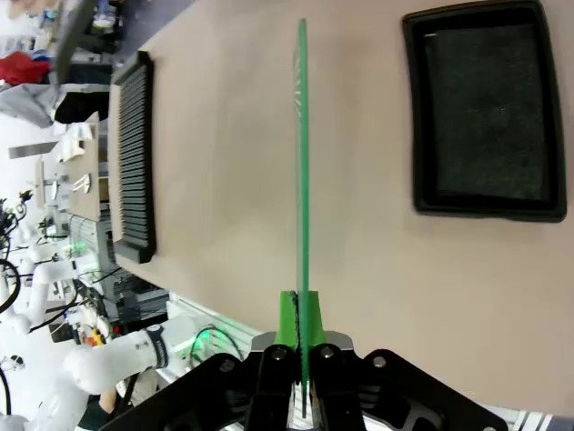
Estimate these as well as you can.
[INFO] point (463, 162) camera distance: 25.7 cm
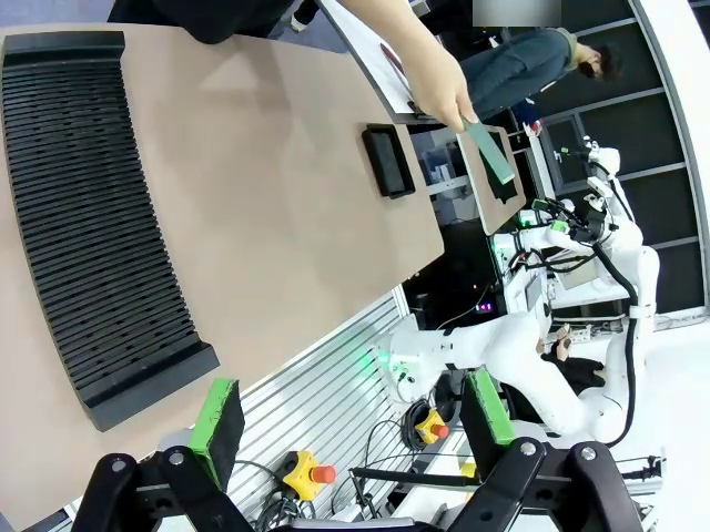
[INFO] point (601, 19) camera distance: 323.9 cm
